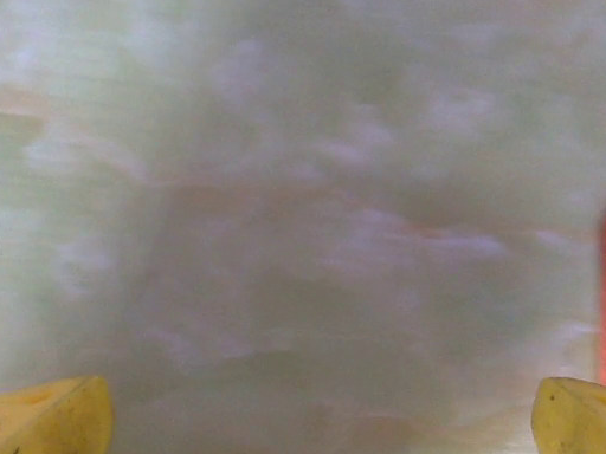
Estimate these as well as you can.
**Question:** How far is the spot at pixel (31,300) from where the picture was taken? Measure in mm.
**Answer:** 96 millimetres

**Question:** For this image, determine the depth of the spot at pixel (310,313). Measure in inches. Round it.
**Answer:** 4 inches

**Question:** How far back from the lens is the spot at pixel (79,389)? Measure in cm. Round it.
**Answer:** 8 centimetres

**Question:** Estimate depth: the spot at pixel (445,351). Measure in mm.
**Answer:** 104 millimetres

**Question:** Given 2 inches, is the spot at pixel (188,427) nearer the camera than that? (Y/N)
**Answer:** N

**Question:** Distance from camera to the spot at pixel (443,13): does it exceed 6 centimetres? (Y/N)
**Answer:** Y

